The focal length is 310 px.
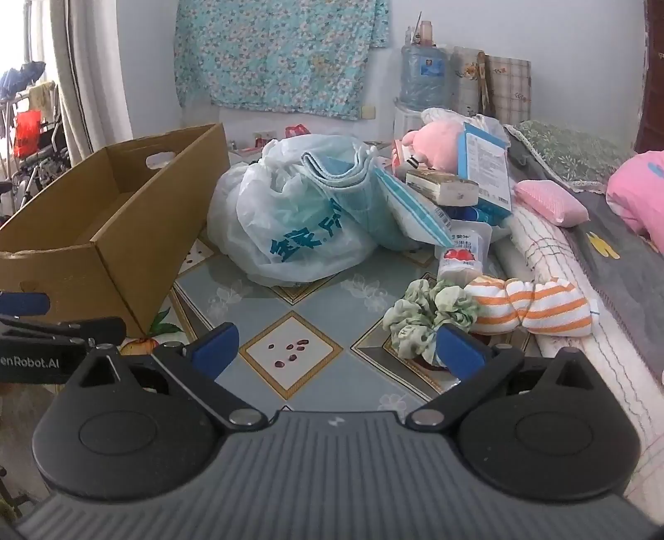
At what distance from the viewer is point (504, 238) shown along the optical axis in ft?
1.045

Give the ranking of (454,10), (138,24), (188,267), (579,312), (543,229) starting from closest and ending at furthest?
1. (579,312)
2. (543,229)
3. (188,267)
4. (138,24)
5. (454,10)

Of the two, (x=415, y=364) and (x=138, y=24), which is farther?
(x=138, y=24)

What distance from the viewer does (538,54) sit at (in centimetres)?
129.2

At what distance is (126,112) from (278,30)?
94.8 cm

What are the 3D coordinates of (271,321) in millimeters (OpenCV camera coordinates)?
(-59, 59, 268)

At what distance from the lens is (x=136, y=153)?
1.564 feet

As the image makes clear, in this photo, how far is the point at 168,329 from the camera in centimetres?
25.7

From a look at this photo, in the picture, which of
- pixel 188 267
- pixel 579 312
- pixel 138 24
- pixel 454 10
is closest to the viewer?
pixel 579 312

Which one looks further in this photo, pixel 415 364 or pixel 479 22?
pixel 479 22

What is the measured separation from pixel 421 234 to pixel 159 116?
1802 millimetres

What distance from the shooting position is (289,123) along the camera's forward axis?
1.763m

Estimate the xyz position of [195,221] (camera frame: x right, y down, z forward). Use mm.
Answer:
(-185, -44, 372)

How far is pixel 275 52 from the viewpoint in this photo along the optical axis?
1477 mm

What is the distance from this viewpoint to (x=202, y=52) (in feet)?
4.705

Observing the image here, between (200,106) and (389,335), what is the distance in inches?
76.68

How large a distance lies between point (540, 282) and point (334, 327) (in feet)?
0.645

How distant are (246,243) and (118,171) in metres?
0.438

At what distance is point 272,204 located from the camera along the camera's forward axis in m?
0.282

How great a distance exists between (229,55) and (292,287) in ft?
5.829

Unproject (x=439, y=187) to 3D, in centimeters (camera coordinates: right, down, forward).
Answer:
(9.4, -6.3, 27.2)

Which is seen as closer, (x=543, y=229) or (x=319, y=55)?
(x=543, y=229)

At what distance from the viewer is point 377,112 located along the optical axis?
67.29 inches
